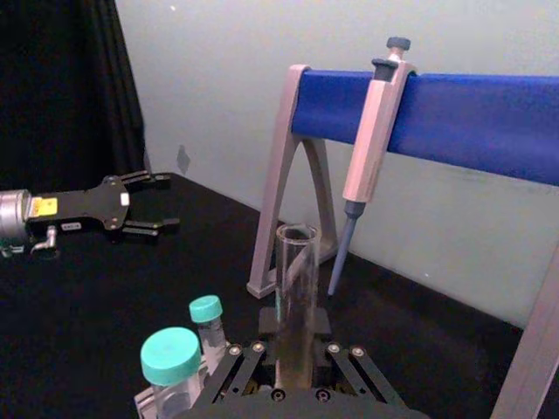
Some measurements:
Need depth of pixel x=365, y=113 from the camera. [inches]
11.1in
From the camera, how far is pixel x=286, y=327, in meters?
0.137m
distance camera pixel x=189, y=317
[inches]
15.9in
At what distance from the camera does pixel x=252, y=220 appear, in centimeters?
63.8cm
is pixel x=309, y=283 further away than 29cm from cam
nope
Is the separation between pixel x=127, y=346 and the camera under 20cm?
nope
